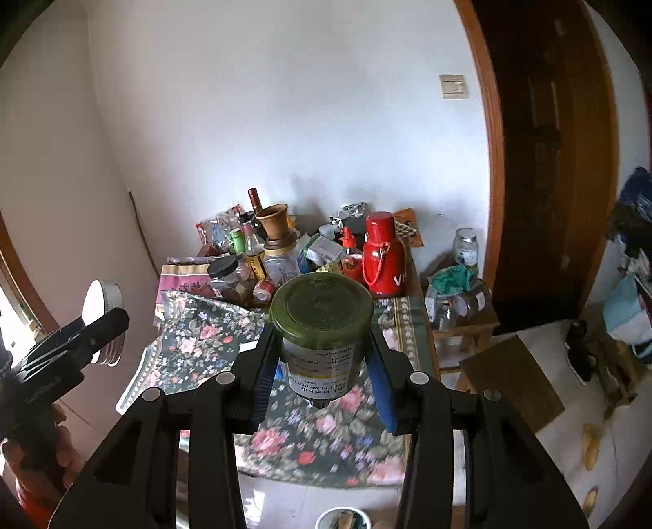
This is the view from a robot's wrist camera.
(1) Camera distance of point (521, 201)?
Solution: 1057 millimetres.
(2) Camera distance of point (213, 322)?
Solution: 652 millimetres.
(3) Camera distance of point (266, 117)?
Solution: 721 millimetres.
